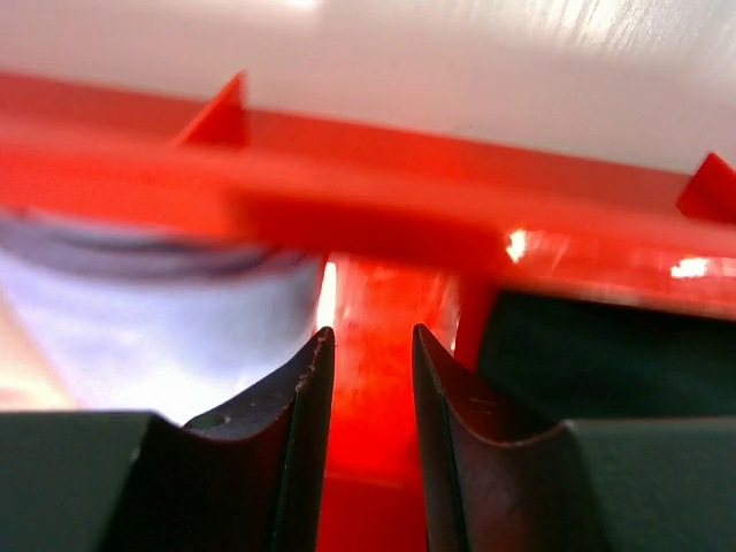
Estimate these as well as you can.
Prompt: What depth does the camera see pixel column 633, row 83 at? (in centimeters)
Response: about 13.4 cm

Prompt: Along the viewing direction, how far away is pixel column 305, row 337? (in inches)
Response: about 6.5 in

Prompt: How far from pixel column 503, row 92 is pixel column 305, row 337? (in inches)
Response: about 4.2 in

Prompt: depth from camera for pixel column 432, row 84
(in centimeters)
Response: about 13.8 cm

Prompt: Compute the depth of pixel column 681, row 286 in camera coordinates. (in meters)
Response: about 0.090 m

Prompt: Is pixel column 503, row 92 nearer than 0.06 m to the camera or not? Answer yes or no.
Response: no

